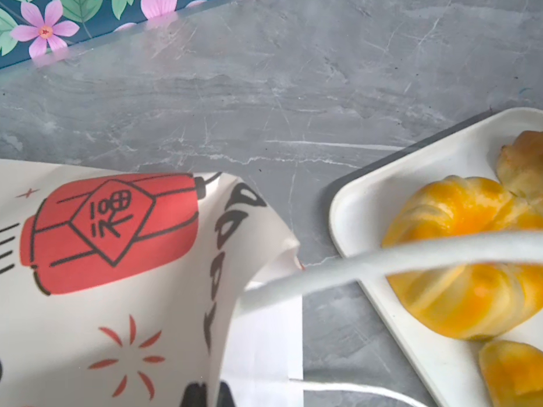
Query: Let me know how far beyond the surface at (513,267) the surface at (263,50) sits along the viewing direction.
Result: Approximately 140 mm
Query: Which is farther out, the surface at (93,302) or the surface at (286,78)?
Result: The surface at (286,78)
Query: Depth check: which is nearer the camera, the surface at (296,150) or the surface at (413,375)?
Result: The surface at (413,375)
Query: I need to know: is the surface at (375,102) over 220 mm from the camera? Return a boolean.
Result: True
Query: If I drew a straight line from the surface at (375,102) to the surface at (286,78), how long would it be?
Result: Approximately 81 mm
